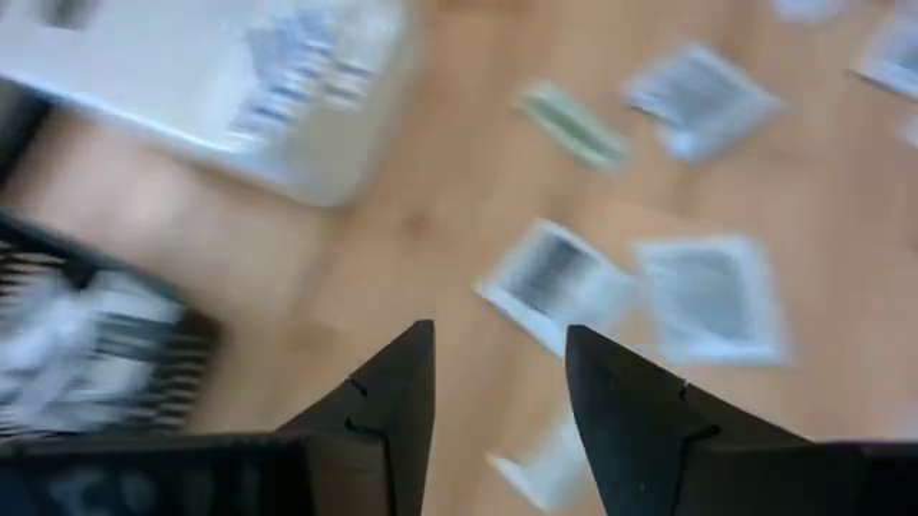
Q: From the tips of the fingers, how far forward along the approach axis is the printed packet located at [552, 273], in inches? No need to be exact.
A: Around 4 in.
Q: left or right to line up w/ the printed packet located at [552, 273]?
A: Right.
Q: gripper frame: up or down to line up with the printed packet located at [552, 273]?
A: Down.
